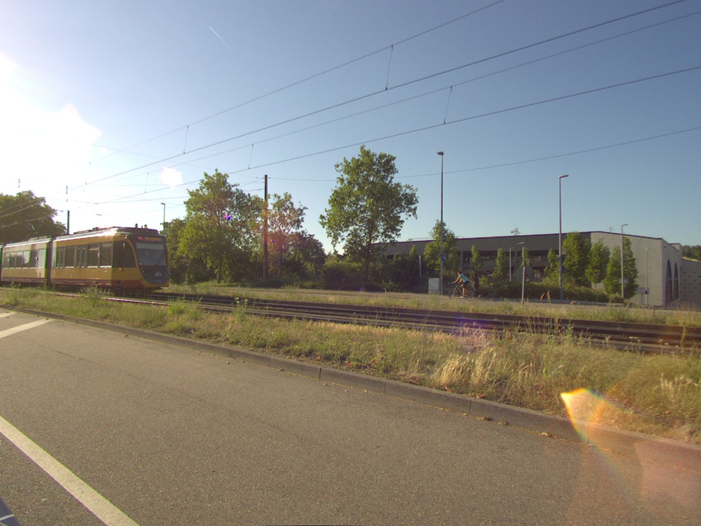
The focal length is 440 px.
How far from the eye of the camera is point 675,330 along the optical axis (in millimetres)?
10801

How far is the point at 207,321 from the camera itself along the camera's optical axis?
1024cm

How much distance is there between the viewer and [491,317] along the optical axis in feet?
43.7

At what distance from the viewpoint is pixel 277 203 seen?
41.5 meters

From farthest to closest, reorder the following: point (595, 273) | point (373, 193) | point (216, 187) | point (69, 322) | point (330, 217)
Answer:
point (216, 187) → point (595, 273) → point (330, 217) → point (373, 193) → point (69, 322)

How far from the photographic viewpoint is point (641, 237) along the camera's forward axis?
80.2m

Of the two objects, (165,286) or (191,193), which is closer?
(165,286)

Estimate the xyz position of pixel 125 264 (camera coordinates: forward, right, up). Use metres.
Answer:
(22.03, -11.74, -0.06)

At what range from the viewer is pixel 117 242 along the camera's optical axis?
882 inches

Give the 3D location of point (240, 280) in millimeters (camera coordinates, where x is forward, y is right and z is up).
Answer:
(50713, -12975, -1976)

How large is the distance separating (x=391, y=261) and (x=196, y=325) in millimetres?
33264

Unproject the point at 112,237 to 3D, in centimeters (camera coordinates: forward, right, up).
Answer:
(2287, -1297, 134)

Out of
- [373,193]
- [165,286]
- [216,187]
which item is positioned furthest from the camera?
[216,187]

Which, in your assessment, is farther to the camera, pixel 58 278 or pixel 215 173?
pixel 215 173

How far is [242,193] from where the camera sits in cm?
4593

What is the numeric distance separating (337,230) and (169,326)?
26.2 meters

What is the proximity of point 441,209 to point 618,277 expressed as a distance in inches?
1222

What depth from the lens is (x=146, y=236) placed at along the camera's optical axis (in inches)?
851

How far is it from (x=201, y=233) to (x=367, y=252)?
21.2 metres

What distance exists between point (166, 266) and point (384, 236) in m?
17.2

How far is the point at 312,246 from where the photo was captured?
1693 inches

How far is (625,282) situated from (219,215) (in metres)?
46.6

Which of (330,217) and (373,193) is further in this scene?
(330,217)
